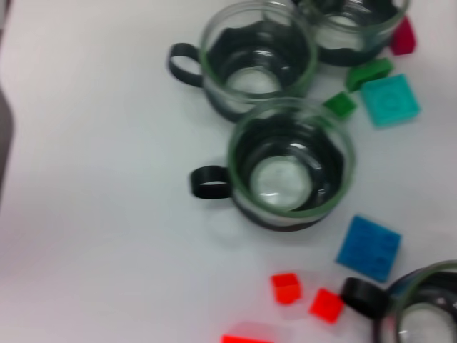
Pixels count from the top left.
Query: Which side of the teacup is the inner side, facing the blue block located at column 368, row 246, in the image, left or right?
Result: right
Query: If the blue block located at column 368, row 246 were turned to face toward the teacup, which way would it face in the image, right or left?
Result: left
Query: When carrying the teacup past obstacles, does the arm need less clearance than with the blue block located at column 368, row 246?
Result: no
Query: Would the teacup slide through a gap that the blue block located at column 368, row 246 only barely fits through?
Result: no
